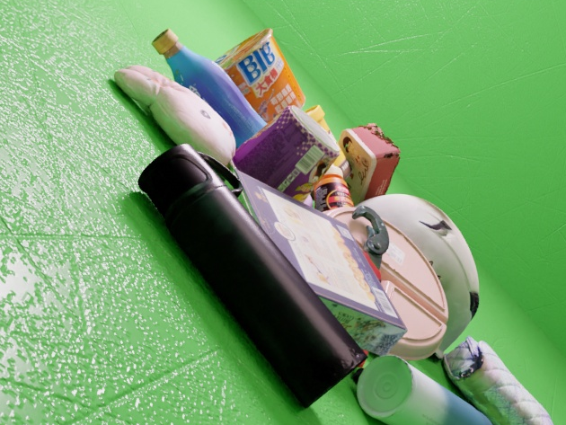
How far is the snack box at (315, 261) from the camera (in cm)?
86.6
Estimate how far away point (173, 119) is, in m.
0.91
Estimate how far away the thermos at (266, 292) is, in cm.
71.1
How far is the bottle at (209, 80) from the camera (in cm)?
105.0
